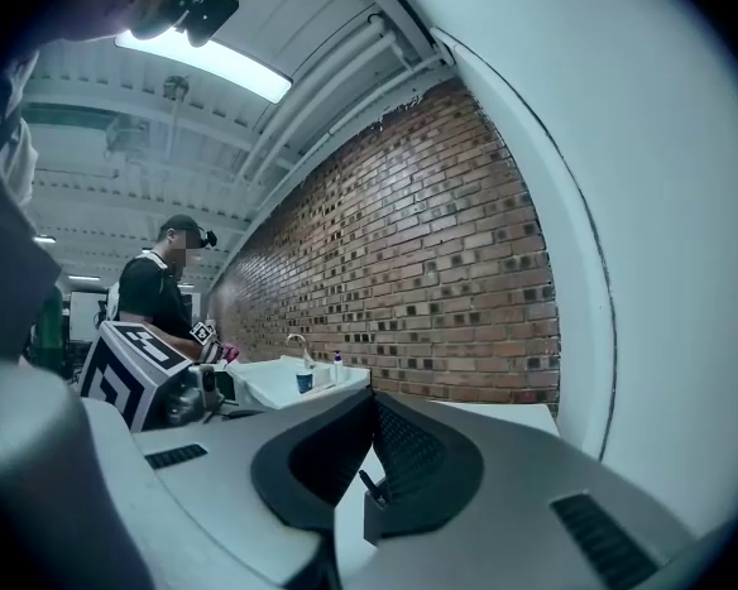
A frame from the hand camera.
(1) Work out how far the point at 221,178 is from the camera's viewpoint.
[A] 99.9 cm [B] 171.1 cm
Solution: [B]
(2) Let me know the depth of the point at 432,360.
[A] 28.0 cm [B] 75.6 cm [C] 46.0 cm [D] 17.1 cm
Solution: [B]
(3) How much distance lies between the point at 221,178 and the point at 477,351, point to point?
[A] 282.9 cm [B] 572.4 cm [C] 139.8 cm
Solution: [A]
